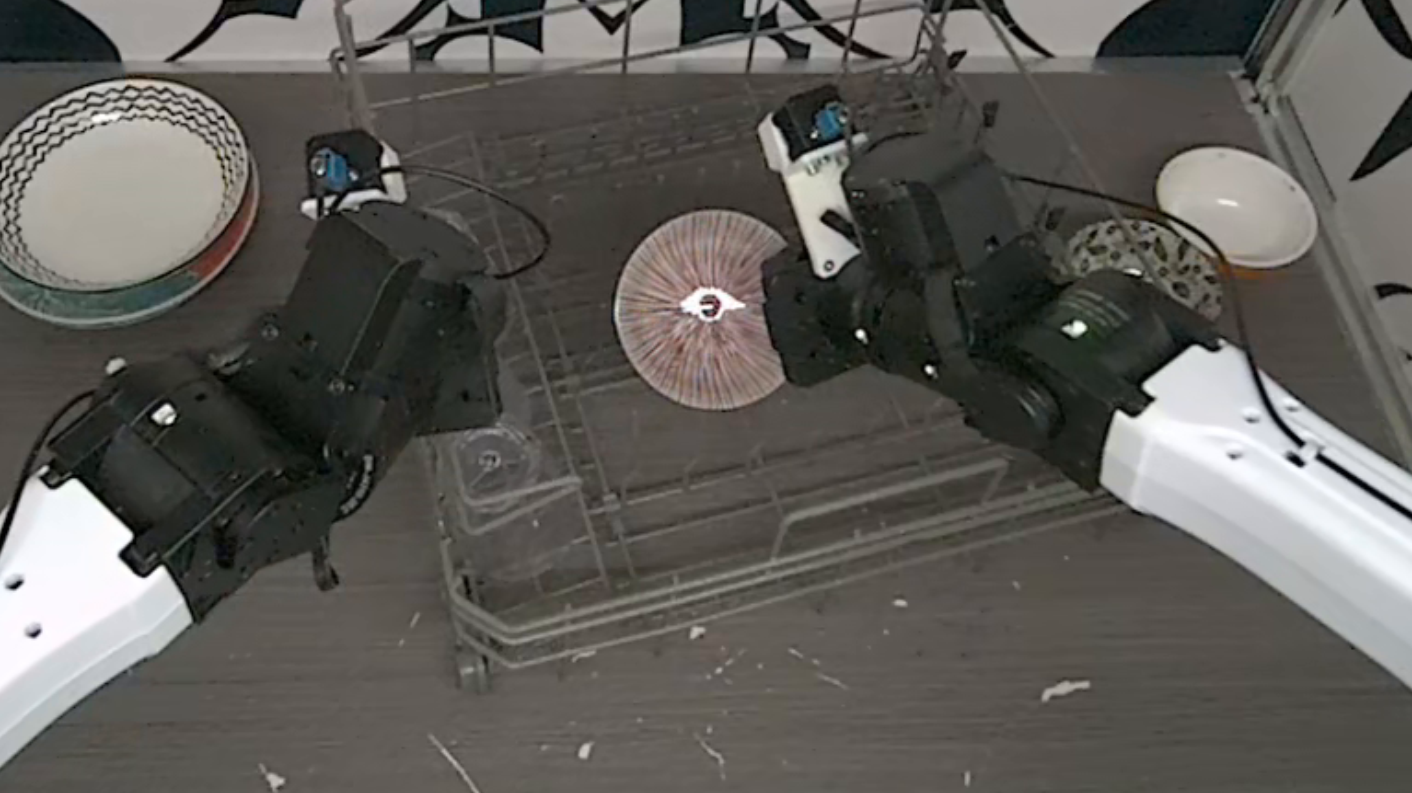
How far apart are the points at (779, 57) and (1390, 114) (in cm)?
49.6
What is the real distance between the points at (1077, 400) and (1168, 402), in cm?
3.3
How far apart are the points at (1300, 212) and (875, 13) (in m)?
0.362
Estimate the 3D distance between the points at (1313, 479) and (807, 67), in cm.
80.1
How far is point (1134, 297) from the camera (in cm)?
57.7
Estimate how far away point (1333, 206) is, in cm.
120.3
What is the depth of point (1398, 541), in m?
0.480
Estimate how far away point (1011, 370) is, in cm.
57.4
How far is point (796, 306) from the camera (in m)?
0.721
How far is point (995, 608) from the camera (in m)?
0.913
